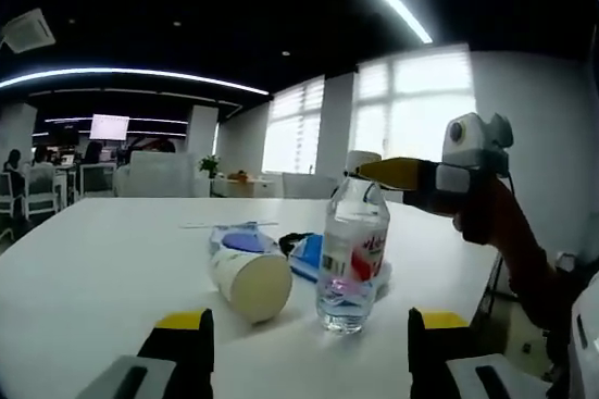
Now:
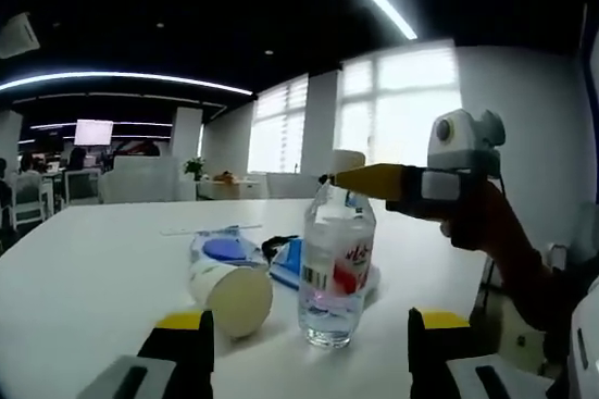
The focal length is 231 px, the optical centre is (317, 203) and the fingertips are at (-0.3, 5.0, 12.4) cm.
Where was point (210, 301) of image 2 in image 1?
[234, 286]
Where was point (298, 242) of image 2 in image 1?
[316, 236]
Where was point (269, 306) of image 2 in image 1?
[287, 294]
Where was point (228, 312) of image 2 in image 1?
[250, 298]
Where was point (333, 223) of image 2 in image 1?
[351, 217]
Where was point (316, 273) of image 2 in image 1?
[335, 261]
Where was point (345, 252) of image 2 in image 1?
[362, 241]
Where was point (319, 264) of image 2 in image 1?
[338, 252]
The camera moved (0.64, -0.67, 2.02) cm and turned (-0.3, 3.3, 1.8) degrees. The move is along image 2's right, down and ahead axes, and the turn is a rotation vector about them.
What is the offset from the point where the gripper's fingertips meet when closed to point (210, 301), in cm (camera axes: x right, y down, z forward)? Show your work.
Same point in image 1: (234, 286)
Lens distortion: too large to triangulate
Depth by eye: about 17.3 cm
Right of the camera: about -9.4 cm
Down from the camera: about 8.5 cm
Offset = (right, down, depth) - fingertips = (-9.4, 8.5, 17.3) - (-0.3, 5.0, 12.4) = (-9.1, 3.5, 4.9) cm
Between the fingers? no
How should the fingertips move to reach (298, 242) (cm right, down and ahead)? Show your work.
Same point in image 1: (316, 236)
Lens distortion: small
With the camera's turn undone = (316, 236) rotated by (0.3, -3.3, -1.8) degrees = (304, 235)
Shift in y = 235 - 242 = -7 px, too small to triangulate
Depth by eye: about 36.6 cm
Right of the camera: about -3.1 cm
Down from the camera: about 6.3 cm
Offset = (right, down, depth) - fingertips = (-3.1, 6.3, 36.6) - (-0.3, 5.0, 12.4) = (-2.8, 1.3, 24.2) cm
Between the fingers? no
